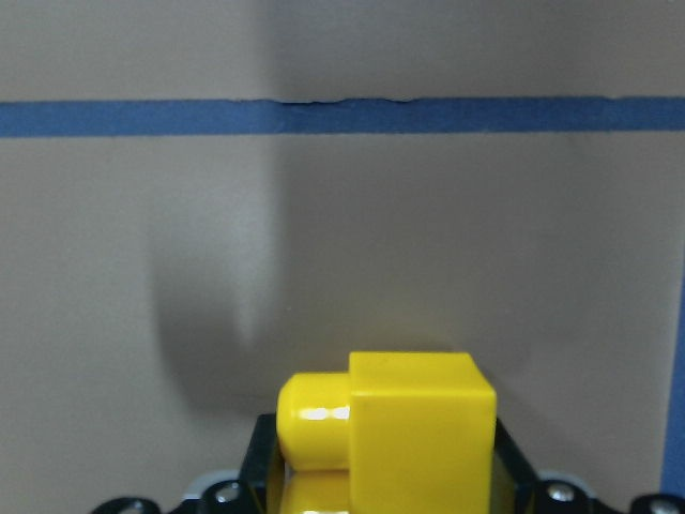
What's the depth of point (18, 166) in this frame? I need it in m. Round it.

0.14 metres.

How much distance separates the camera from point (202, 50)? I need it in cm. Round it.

14 centimetres.

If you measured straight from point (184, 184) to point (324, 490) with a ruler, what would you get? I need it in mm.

97 millimetres.

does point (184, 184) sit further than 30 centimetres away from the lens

No.

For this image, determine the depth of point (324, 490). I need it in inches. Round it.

5 inches.

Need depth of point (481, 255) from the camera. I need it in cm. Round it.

16 centimetres.

